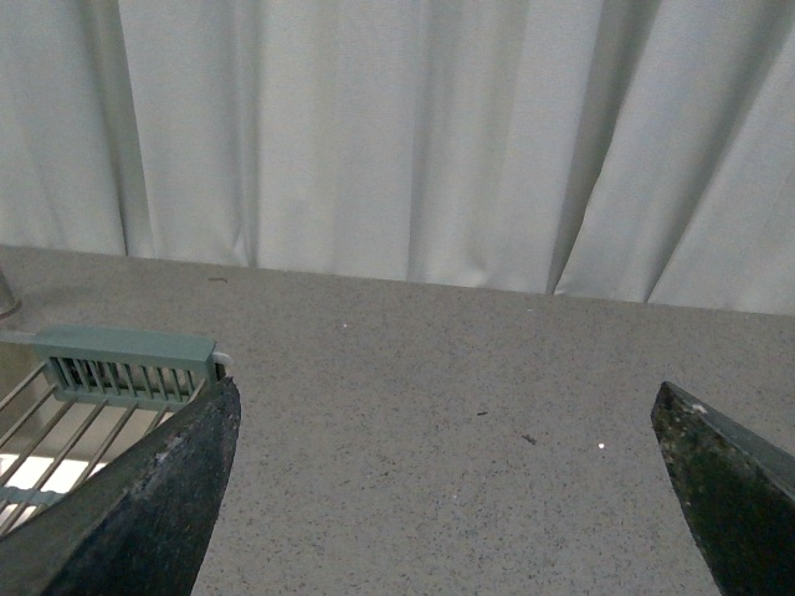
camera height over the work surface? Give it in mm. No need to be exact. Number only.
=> 344
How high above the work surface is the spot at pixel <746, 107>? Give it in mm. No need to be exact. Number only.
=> 253
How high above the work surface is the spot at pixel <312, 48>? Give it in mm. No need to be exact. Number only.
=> 275
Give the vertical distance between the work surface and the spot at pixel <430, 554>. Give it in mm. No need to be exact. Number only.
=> 0
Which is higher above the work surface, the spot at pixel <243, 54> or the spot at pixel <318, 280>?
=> spot at pixel <243, 54>
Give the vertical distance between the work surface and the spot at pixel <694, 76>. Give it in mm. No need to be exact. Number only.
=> 277
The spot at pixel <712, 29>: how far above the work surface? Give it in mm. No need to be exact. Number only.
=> 319
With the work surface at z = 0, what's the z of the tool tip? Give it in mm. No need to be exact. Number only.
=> 271
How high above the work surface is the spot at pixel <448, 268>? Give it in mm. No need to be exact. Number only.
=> 21
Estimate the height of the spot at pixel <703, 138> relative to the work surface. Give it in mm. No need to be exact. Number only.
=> 216
